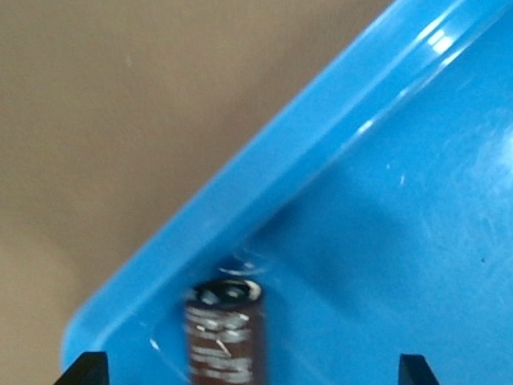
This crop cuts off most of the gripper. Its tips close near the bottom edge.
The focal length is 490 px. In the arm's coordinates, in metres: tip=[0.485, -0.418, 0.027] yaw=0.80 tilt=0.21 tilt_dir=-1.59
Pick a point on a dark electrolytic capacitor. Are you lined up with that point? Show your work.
Dark electrolytic capacitor: at (222, 309)
Where the gripper would land: (261, 358)
Offset right in the picture ≈ -0.012 m
Offset up in the picture ≈ 0.021 m
Picture right, in the arm's axes = (cos(yaw), sin(yaw)) = (cos(0.80), sin(0.80)) = (0.697, 0.717)
Picture up, in the arm's axes = (-sin(yaw), cos(yaw)) = (-0.717, 0.697)
Move = offset right * picture right + offset up * picture up = -0.012 * (0.697, 0.717) + 0.021 * (-0.717, 0.697) = (-0.023, 0.006) m
Goal = tip + move = (0.485, -0.418) + (-0.023, 0.006) = (0.462, -0.412) m
Length of the move = sqrt((-0.023)^2 + 0.006^2) = 0.024 m
Lined up (within 0.02 m)? 0.024 >= 0.02, so no
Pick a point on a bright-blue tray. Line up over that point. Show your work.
Bright-blue tray: at (465, 201)
Where the gripper would land: (261, 358)
Offset right in the picture ≈ 0.071 m
Offset up in the picture ≈ 0.055 m
Picture right, in the arm's axes = (cos(yaw), sin(yaw)) = (cos(0.80), sin(0.80)) = (0.697, 0.717)
Picture up, in the arm's axes = (-sin(yaw), cos(yaw)) = (-0.717, 0.697)
Move = offset right * picture right + offset up * picture up = 0.071 * (0.697, 0.717) + 0.055 * (-0.717, 0.697) = (0.010, 0.089) m
Goal = tip + move = (0.485, -0.418) + (0.010, 0.089) = (0.495, -0.329) m
Length of the move = sqrt(0.010^2 + 0.089^2) = 0.090 m
Already lined up (within 0.02 m)? 0.090 >= 0.02, so no
